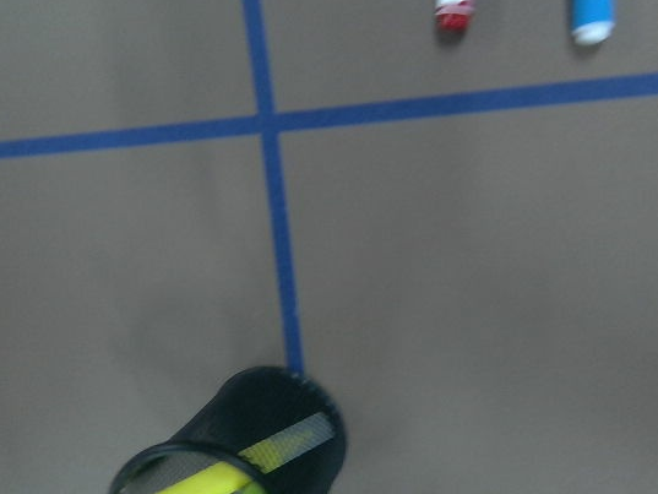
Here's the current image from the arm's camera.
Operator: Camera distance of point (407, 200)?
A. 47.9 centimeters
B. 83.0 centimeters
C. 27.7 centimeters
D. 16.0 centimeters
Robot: C.
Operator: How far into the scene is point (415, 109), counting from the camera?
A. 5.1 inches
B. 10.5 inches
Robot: B.
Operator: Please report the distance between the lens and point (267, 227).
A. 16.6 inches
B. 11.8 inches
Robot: B.
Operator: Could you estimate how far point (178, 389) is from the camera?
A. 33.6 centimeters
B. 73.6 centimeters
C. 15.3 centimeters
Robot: A.
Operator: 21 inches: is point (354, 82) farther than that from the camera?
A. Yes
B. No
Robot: B.
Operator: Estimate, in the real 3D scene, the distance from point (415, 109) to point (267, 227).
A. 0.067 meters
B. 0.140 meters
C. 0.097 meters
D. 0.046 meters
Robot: C.
